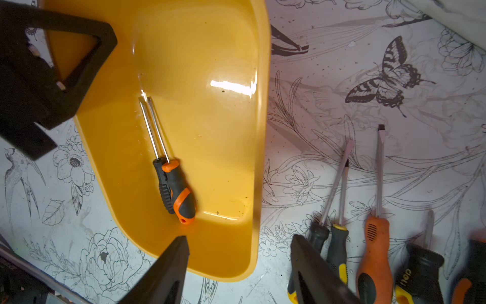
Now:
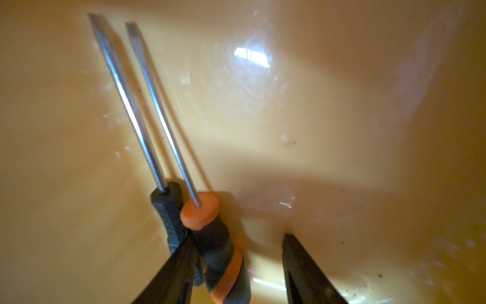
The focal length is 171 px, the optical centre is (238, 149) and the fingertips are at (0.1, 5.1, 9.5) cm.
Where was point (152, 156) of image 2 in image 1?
[155, 146]
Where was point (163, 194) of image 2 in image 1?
[158, 160]
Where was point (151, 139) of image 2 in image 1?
[154, 138]
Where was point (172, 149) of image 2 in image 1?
[161, 142]
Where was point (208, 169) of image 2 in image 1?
[173, 149]
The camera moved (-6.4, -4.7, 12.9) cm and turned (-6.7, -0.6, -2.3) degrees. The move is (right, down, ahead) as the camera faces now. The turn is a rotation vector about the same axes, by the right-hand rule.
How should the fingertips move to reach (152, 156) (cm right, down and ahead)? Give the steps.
Same point in image 1: (155, 146)
Lens distortion: small, but non-square pixels can throw off triangulation
Estimated depth ≈ 8.4 cm
Right of the camera = (x - centre x) × depth / focal length = (152 - 238) × 8.4 / 171 = -4.2 cm
Down from the camera = (y - centre y) × depth / focal length = (156 - 149) × 8.4 / 171 = 0.3 cm
Offset = (right, down, depth) - fingertips = (-4.2, 0.3, 8.4) - (0.1, 5.1, 9.5) = (-4.3, -4.8, -1.1) cm
Between the fingers? no
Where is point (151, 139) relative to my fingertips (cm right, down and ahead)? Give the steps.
Same point in image 1: (154, 138)
Lens distortion: small, but non-square pixels can throw off triangulation
Estimated depth ≈ 8.6 cm
Right of the camera = (x - centre x) × depth / focal length = (151 - 238) × 8.6 / 171 = -4.4 cm
Down from the camera = (y - centre y) × depth / focal length = (139 - 149) × 8.6 / 171 = -0.5 cm
Offset = (right, down, depth) - fingertips = (-4.4, -0.5, 8.6) - (0.1, 5.1, 9.5) = (-4.5, -5.6, -0.9) cm
Between the fingers? no
